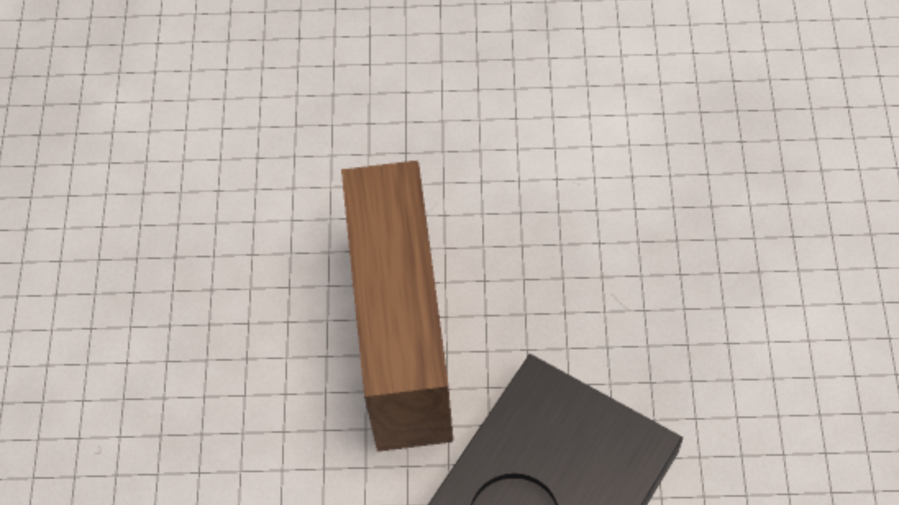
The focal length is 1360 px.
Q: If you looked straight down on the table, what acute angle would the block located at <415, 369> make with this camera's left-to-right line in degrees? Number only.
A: 83
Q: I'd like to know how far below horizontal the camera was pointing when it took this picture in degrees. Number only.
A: 60
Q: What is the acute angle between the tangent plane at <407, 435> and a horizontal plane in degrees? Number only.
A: 90
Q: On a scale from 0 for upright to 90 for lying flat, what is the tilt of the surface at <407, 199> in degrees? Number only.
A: 90
